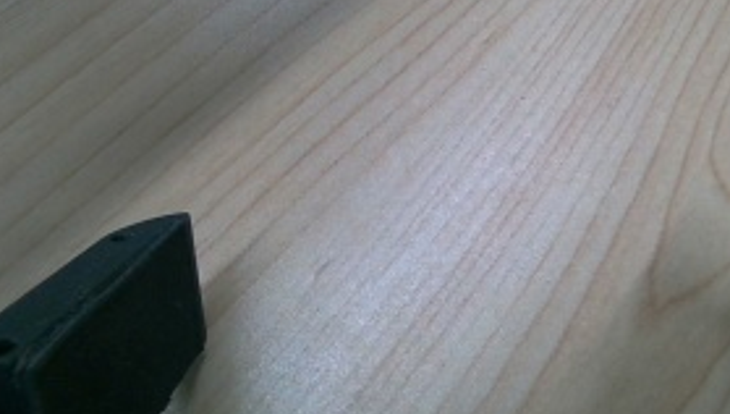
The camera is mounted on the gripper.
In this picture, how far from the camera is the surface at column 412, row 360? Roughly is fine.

8 cm

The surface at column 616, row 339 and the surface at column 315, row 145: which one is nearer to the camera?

the surface at column 616, row 339

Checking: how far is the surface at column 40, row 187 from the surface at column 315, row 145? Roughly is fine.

5 cm

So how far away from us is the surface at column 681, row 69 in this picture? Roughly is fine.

10 cm

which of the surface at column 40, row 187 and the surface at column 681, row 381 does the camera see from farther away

the surface at column 40, row 187

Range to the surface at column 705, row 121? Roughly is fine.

10 cm

